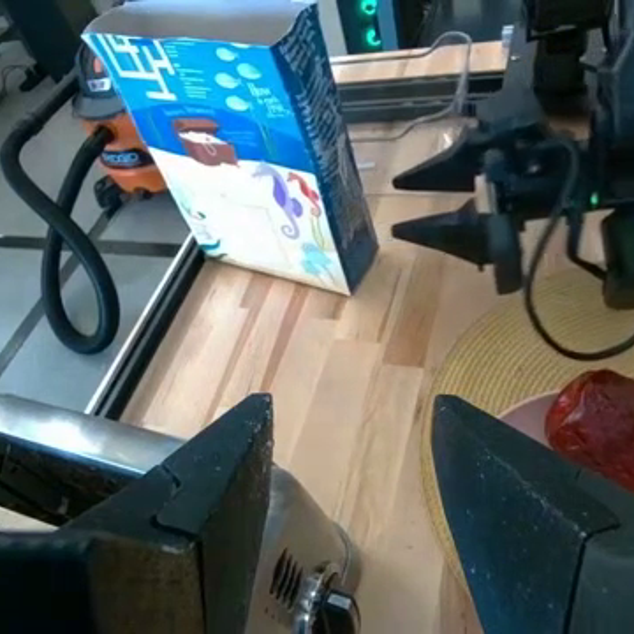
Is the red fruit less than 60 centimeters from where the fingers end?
yes
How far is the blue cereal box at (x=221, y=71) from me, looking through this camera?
43.7 centimeters
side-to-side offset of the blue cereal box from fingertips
left 7.9 centimeters
